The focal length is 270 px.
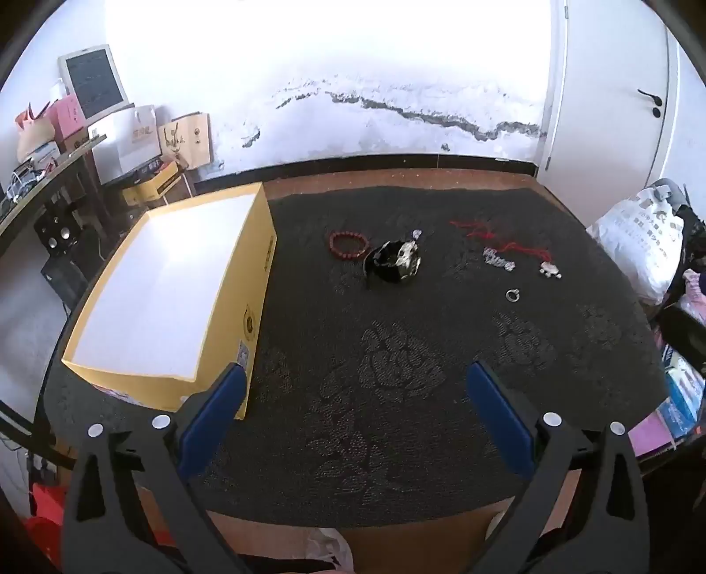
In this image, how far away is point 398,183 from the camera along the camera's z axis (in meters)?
1.472

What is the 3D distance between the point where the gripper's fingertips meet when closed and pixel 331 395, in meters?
0.156

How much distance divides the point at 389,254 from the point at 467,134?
1.579 meters

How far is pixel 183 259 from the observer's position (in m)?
0.424

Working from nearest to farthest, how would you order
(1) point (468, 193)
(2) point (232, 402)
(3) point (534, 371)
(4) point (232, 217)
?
(2) point (232, 402), (3) point (534, 371), (4) point (232, 217), (1) point (468, 193)

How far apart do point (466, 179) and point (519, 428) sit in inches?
68.69

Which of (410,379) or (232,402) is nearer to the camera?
(232,402)

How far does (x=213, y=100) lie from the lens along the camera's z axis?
116.0cm

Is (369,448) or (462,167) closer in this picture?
(369,448)

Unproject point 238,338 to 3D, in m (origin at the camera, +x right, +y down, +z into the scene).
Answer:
(-0.117, 0.054, 0.256)

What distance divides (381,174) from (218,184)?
1.088m

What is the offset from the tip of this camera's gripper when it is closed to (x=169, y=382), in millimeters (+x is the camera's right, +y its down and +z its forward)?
(-146, 42, 38)

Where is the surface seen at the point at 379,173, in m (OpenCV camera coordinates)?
(0.157, -0.700, 1.581)

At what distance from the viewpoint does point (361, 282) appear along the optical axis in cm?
36.8

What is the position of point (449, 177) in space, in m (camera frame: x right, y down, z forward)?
(0.603, -0.686, 1.534)

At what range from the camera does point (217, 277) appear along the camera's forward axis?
38.6 cm

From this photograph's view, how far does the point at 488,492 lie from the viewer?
177 mm

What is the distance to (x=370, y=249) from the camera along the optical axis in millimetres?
414

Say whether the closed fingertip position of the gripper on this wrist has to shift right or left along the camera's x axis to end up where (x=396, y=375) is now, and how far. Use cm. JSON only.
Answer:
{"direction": "right", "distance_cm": 4.6}

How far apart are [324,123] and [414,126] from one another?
53.7cm

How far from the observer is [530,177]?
5.213 ft

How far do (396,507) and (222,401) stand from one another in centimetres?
20.3

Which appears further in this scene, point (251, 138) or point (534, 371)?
point (251, 138)

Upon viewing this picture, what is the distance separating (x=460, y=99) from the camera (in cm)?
126.8

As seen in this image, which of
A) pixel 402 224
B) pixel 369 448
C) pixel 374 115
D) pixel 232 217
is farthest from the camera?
pixel 374 115

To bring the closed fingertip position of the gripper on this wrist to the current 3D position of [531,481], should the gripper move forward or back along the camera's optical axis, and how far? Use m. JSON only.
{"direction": "back", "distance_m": 0.089}

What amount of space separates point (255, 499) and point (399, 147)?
1746mm
